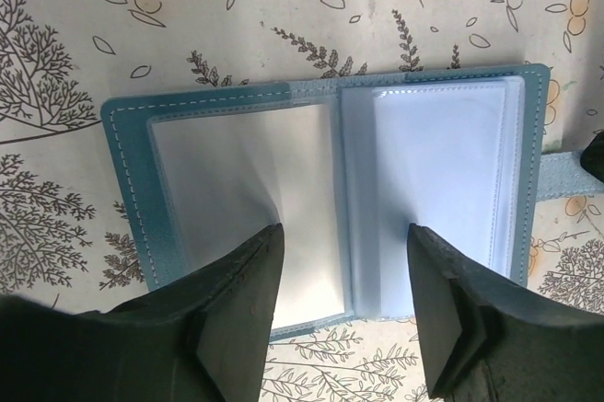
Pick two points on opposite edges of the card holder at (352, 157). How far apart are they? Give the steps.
True size ≈ 16.2 cm
Edge pixels: (131, 223), (536, 184)
Size in the image = √((536 - 131)² + (223 - 184)²) = 407 px
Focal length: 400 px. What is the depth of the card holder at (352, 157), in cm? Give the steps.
Depth = focal length × true size / size in the image = 400 × 16.2 / 407 = 15.9 cm
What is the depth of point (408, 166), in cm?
15.1
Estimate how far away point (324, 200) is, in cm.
15.2
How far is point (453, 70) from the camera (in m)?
0.152
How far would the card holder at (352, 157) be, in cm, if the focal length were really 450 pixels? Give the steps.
Depth = focal length × true size / size in the image = 450 × 16.2 / 407 = 17.9 cm
